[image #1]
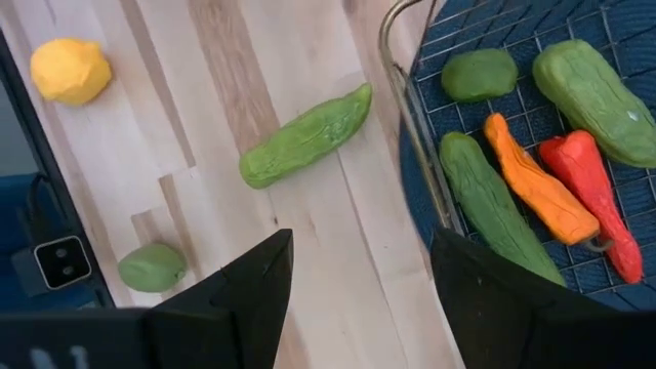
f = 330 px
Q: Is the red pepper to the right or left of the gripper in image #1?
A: right
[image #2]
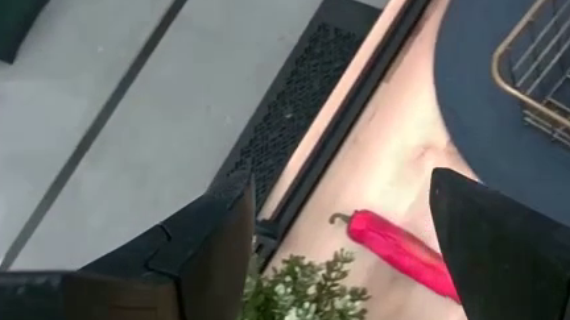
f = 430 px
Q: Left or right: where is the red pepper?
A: right
